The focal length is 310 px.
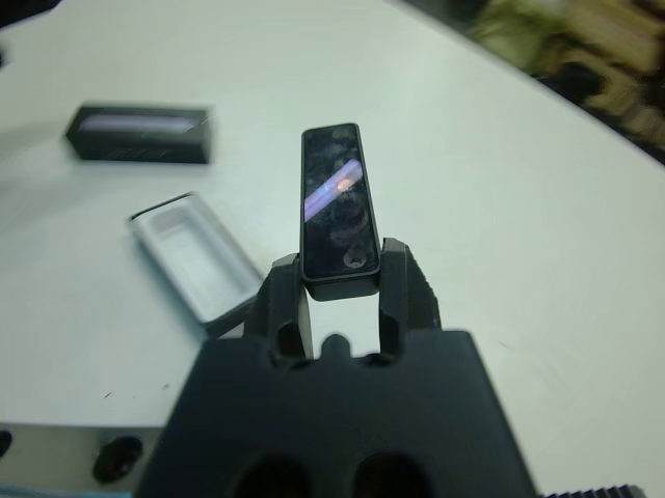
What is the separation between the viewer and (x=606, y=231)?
31.4 centimetres

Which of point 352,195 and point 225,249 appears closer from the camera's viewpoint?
point 352,195

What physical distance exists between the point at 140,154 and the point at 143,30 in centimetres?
28.2

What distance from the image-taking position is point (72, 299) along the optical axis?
20.1cm

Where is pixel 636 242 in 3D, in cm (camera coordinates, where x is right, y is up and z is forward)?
(30.2, 2.5, 31.2)

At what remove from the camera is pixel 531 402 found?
21.0 cm

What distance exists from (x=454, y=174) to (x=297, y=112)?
0.620 ft

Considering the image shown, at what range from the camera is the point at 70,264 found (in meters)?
0.214

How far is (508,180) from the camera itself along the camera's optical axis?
0.338 m

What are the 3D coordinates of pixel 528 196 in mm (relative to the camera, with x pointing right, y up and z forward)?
(196, 75, 327)

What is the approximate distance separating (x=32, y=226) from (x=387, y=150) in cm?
31.6

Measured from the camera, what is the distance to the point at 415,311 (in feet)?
0.255

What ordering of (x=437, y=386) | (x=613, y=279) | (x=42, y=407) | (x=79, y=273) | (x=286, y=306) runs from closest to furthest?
1. (x=437, y=386)
2. (x=286, y=306)
3. (x=42, y=407)
4. (x=79, y=273)
5. (x=613, y=279)

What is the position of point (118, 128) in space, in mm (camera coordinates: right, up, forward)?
(-189, 117, 257)

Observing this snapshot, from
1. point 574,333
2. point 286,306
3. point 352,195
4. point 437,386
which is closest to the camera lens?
point 437,386

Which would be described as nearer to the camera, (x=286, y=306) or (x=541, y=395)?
(x=286, y=306)

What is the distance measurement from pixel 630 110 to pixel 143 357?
267.2cm

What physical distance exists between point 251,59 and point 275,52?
40 mm

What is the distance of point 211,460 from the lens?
1.74 inches

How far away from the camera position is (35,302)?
0.196m

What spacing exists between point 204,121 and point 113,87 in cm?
14.9

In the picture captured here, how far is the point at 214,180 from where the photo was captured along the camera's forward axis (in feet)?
0.910

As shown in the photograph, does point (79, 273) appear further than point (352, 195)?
Yes
